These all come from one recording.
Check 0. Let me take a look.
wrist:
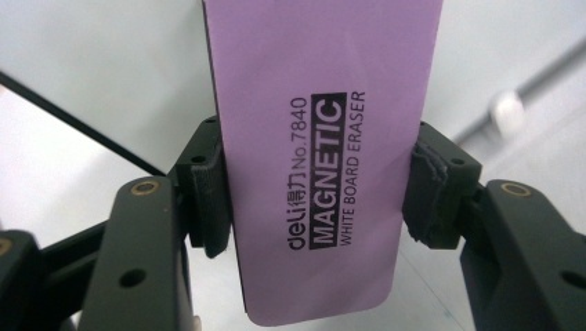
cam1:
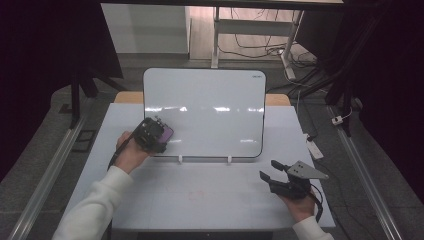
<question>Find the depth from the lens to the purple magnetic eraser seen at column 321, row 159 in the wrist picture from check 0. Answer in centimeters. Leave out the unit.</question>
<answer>8.7</answer>
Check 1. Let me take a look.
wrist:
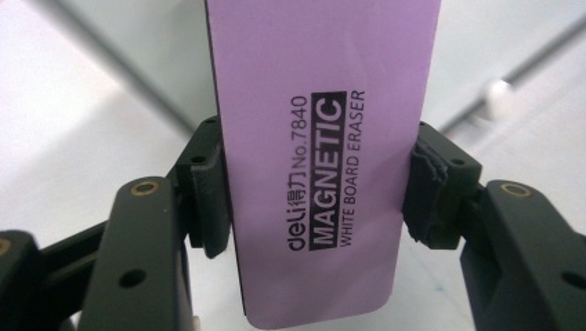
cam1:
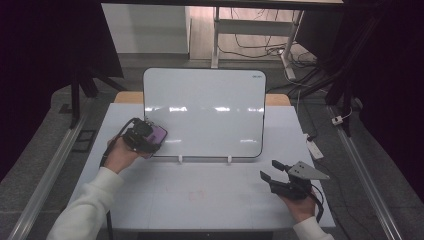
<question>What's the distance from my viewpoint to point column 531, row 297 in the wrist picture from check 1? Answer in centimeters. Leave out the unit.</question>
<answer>5.1</answer>
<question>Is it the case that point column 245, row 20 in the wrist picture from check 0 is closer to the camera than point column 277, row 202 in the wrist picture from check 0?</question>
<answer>Yes</answer>
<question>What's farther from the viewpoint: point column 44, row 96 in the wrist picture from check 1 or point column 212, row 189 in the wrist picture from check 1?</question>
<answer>point column 44, row 96 in the wrist picture from check 1</answer>
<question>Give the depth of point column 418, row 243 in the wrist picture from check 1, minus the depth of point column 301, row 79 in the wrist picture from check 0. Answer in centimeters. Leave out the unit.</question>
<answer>8.9</answer>
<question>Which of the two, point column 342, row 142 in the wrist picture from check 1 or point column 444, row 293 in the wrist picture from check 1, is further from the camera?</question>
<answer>point column 444, row 293 in the wrist picture from check 1</answer>
